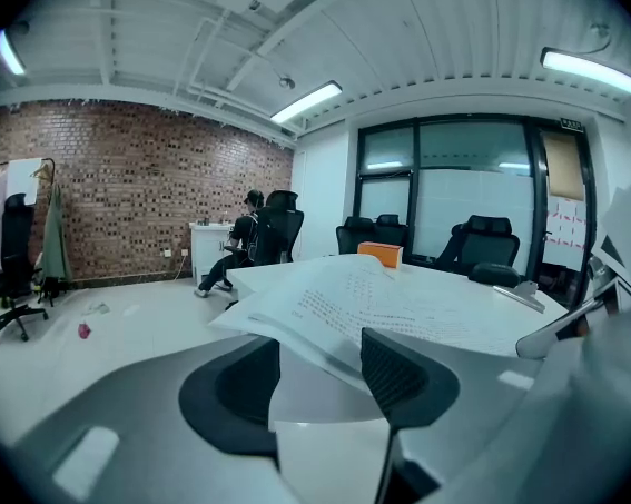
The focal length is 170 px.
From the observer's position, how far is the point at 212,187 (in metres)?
2.18

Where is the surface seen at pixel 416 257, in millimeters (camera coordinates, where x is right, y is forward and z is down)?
(1372, 2051, 79)

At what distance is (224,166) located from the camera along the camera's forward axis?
223.1 cm

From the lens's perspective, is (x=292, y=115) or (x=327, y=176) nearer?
(x=292, y=115)

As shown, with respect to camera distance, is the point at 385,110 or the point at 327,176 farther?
the point at 327,176

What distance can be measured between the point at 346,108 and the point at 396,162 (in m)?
1.16

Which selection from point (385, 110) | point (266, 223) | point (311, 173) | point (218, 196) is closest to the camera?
point (266, 223)

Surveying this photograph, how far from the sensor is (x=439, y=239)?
184.2 centimetres

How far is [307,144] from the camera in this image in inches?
109.89

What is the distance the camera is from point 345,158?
2.29m

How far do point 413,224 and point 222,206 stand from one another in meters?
2.79

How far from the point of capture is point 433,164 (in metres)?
1.78

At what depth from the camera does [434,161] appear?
5.780ft

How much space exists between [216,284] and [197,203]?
118.7cm

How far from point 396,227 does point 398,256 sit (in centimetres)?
170.6

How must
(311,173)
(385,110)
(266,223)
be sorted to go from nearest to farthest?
(266,223) → (385,110) → (311,173)

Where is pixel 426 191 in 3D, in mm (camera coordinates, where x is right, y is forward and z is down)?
(1469, 1887, -798)

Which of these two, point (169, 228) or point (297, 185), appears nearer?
point (169, 228)

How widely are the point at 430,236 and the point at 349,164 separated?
1.56 m

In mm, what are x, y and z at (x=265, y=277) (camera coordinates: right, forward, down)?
(-112, 363, 57)

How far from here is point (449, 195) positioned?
1.70 metres

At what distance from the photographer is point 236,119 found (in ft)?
6.81

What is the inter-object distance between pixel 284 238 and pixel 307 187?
183.7 cm
